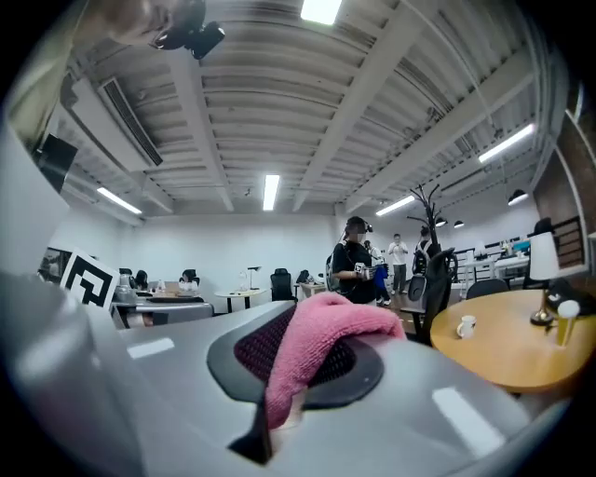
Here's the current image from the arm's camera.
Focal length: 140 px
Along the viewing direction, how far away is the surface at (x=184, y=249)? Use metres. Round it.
approx. 2.9 meters
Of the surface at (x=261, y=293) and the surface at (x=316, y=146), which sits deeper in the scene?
the surface at (x=261, y=293)
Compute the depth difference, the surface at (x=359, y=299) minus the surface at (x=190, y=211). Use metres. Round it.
approx. -1.9 meters
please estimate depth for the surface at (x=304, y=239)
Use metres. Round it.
approx. 3.7 meters
